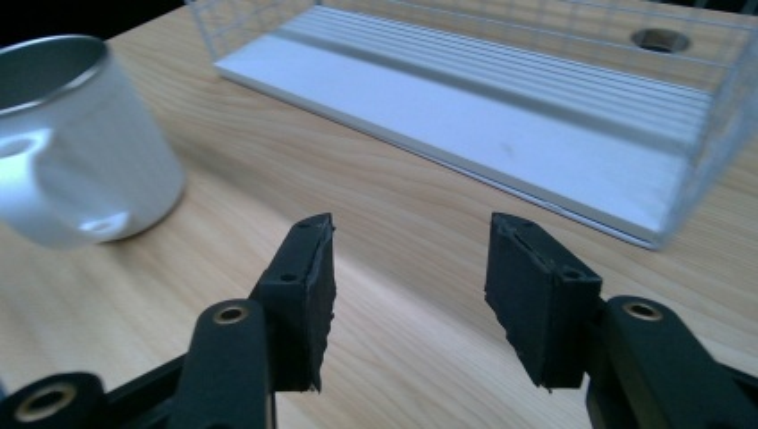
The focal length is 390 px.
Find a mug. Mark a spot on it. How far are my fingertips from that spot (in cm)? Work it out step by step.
Where the fingertips would meet: at (409, 236), depth ≈ 11.2 cm
Mug: at (75, 142), depth ≈ 19.8 cm
Forward = object depth − fingertip depth = 19.8 − 11.2 = 8.6 cm
Right of the fingertips ≈ -16.4 cm
Down from the fingertips ≈ -4.3 cm
Total distance = √(forward² + right² + down²) = √(8.6² + (-16.4)² + (-4.3)²) = 19.0 cm
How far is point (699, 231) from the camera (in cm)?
22.3
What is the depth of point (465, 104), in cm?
30.0
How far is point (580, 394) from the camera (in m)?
0.173
